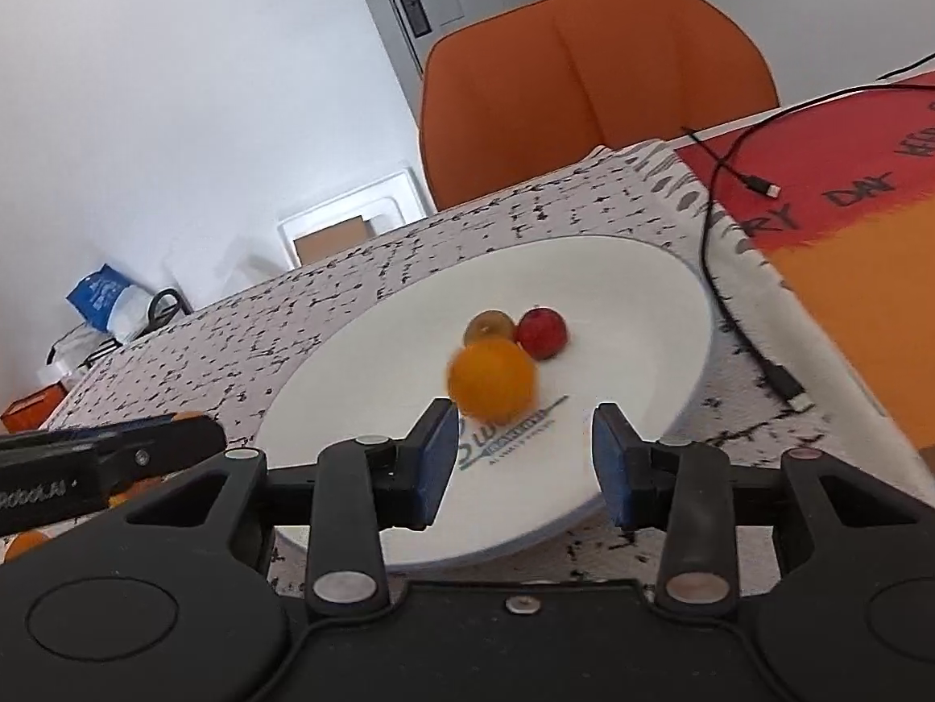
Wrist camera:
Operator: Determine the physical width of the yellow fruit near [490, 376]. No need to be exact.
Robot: 0.04m.
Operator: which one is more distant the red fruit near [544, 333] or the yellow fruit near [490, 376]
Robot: The red fruit.
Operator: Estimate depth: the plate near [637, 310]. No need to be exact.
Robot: 0.27m.
